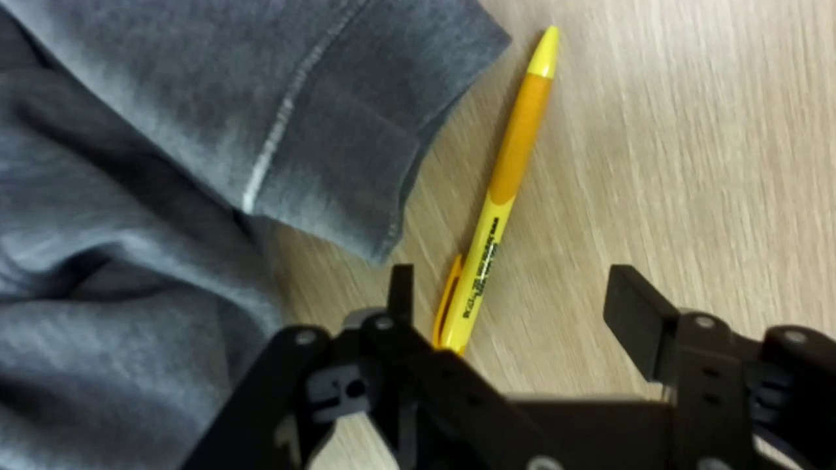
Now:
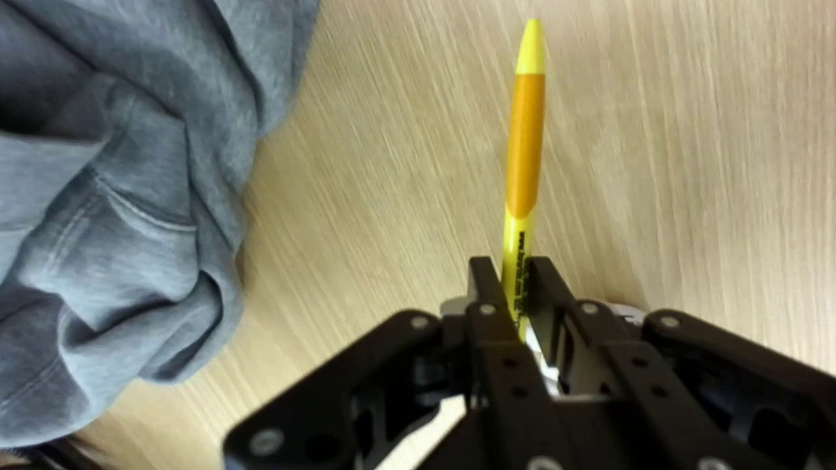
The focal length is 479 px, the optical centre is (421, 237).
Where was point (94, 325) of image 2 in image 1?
out of view
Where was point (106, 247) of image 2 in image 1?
out of view
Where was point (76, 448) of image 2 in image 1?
out of view
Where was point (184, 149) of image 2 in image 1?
out of view
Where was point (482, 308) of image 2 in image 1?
on the gripper
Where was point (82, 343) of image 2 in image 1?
out of view
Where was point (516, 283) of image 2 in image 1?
moved
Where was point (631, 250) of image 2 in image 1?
out of view
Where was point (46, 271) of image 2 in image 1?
out of view
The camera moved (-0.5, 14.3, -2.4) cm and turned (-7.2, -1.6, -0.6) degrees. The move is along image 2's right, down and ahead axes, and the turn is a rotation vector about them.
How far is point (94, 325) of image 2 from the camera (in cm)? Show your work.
Same point in image 1: out of view, so can't triangulate
Depth by eye ~ 23.3 cm
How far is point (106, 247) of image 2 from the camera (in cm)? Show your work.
Same point in image 1: out of view, so can't triangulate
Depth by eye ~ 20.9 cm
